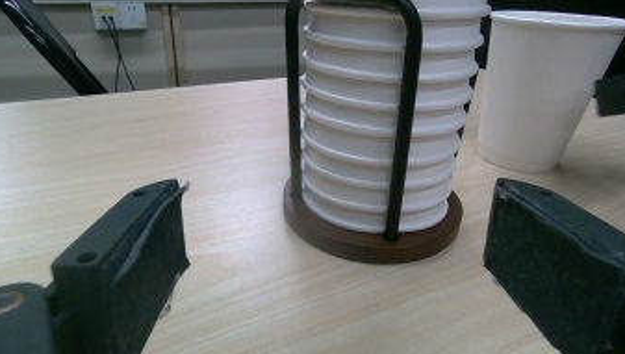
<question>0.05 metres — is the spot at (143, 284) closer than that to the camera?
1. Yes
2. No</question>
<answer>2</answer>
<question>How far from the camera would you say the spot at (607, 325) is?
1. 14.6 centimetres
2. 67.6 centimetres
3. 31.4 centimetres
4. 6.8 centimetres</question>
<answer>4</answer>
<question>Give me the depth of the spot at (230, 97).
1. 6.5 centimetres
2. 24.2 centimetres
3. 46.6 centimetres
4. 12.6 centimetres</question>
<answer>3</answer>
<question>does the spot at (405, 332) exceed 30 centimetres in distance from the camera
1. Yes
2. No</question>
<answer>2</answer>
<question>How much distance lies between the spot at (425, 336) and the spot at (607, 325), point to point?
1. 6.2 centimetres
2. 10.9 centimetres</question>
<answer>2</answer>
